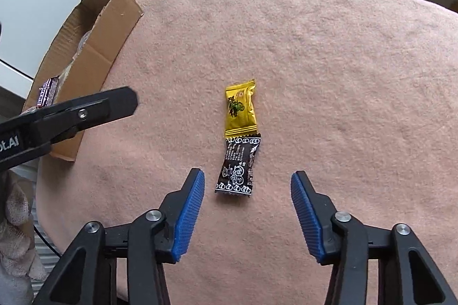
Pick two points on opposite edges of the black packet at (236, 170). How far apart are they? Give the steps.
Physical span ≈ 5.2 cm
Edges: (232, 195), (242, 136)
Span in the image = √((242 − 232)² + (195 − 136)²) = 60 px
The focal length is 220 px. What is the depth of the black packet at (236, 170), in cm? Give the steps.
Depth = focal length × physical span / span in the image = 220 × 5.2 / 60 = 19.1 cm
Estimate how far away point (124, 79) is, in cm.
27.2
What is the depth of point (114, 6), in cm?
24.2
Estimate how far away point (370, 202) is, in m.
0.153
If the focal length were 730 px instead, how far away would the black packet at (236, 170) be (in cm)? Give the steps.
Depth = focal length × physical span / span in the image = 730 × 5.2 / 60 = 63.3 cm
